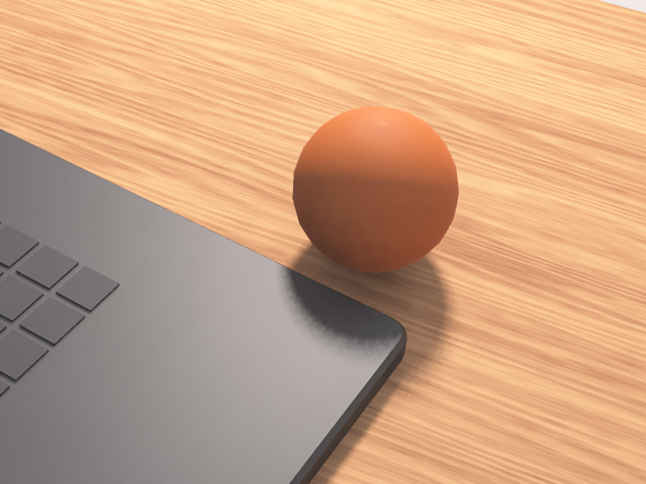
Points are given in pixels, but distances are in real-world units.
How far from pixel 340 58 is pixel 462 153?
0.086 metres

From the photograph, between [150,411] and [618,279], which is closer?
[150,411]

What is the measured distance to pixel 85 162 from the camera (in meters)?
0.479

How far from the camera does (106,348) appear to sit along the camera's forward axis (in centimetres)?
39.1

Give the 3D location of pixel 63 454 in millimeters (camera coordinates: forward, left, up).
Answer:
(359, 82, -67)

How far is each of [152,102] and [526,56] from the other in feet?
0.600

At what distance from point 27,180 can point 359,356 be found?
15.5 centimetres

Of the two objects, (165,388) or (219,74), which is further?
(219,74)

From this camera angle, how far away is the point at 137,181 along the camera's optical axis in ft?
1.550

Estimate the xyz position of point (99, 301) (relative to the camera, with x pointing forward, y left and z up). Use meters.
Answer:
(0.405, 0.079, -0.021)

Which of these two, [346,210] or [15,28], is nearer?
[346,210]

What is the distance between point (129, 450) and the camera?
362mm

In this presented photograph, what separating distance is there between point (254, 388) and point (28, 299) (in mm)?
89

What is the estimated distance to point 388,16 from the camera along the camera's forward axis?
1.881ft

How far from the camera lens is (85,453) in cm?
36.0

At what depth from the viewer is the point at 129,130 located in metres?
0.496

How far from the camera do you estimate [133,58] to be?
0.535 m

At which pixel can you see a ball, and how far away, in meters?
[375, 189], 0.398 meters
